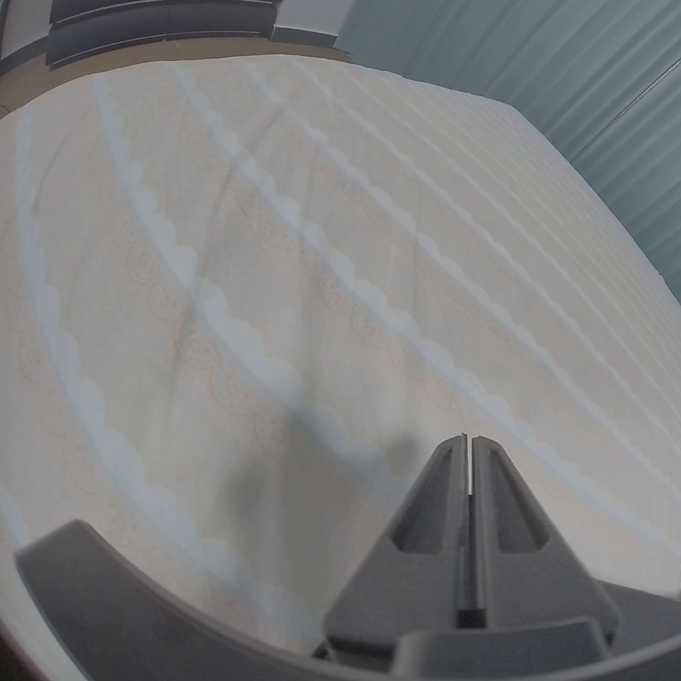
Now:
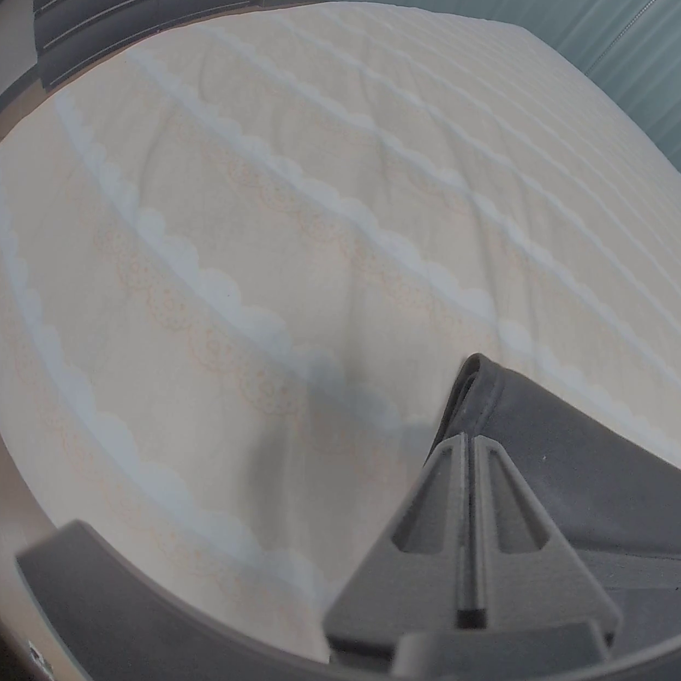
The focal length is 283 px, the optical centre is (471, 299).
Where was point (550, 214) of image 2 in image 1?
[457, 415]
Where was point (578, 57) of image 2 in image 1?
[566, 142]
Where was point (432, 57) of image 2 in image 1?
[362, 142]
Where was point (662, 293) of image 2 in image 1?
[618, 479]
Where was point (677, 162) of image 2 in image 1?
[656, 255]
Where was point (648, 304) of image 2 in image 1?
[593, 510]
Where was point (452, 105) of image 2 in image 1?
[350, 223]
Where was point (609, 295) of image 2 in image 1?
hidden
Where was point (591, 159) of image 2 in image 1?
[553, 286]
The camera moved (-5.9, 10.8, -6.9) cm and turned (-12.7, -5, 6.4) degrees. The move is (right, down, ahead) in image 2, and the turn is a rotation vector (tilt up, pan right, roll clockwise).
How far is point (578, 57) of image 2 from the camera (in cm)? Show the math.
Match in image 1: (566, 142)
Lens distortion: too large to triangulate
Depth ≈ 102.9 cm
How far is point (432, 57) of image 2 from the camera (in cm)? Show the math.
Match in image 1: (362, 142)
Lens distortion: too large to triangulate
Depth ≈ 29.0 cm
